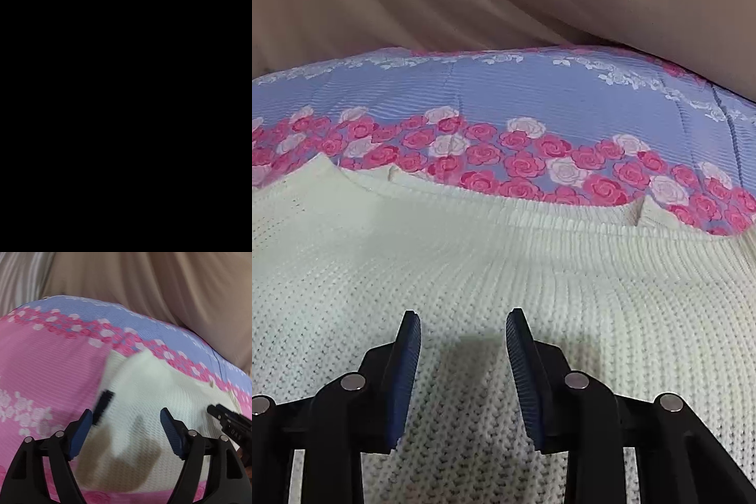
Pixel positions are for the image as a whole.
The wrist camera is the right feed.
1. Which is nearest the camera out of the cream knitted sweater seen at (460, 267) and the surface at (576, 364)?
surface at (576, 364)
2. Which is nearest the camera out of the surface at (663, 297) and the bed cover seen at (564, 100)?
surface at (663, 297)
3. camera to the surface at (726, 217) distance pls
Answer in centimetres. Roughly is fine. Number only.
22
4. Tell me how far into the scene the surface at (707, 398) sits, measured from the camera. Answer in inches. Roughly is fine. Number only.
4
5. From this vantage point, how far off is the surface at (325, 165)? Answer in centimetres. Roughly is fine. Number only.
22
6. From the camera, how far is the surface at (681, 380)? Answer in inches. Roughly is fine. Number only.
5
